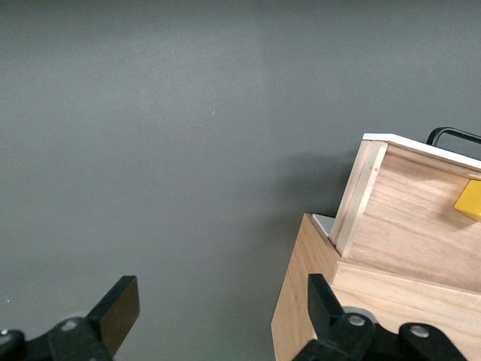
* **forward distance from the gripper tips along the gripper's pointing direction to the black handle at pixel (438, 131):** 226 mm
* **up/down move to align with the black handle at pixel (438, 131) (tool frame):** 111 mm up
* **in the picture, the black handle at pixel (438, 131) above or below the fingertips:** above
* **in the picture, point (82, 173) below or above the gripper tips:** above
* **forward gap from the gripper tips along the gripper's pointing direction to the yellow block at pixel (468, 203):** 245 mm
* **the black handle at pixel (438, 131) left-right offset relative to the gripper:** 267 mm to the right
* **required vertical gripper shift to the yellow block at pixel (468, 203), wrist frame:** 13 mm up
